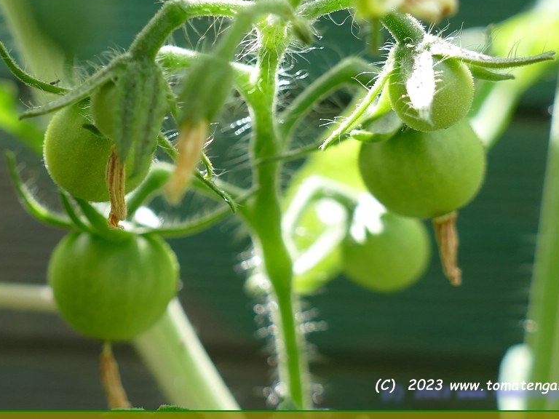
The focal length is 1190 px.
The unripe green tomato at (112, 284) less wide than 1.4in?
Options: Yes | No

Yes

depth of the unripe green tomato at (112, 284)
Options: 5.4in | 9.0in

5.4in

